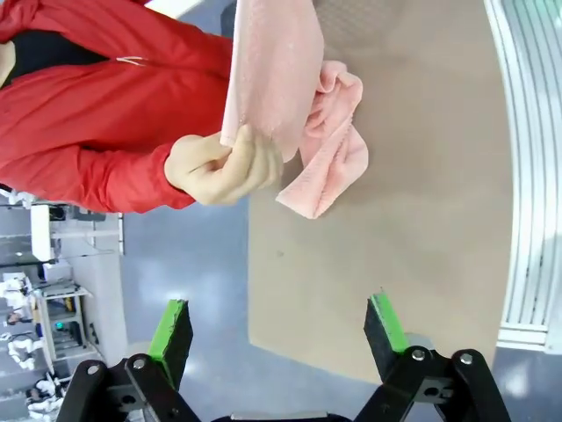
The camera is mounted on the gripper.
(1) What distance is the spot at [116, 233] from the camera at? Give it in inches. Number only.
Solution: 124.9
(2) In the actual world, the spot at [364, 397] is how far from the spot at [451, 105]? Give it in inches. Number only.
Solution: 63.2
(3) I'd like the distance from the camera to the spot at [536, 91]. Give it in inches. Number only.
Solution: 19.6
(4) What's farther from the viewpoint: the spot at [258, 205] or the spot at [43, 194]?
Solution: spot at [258, 205]
(5) Using depth, how far is the spot at [536, 91] from the spot at [116, 233]? Give it in inches. Number only.
Solution: 141.5
(6) Could you check which is nearer to the camera, the spot at [294, 396] or the spot at [364, 397]?
Solution: spot at [364, 397]
(7) For this image, determine the depth of the spot at [451, 105]. Give it in inches. Number only.
Solution: 19.8
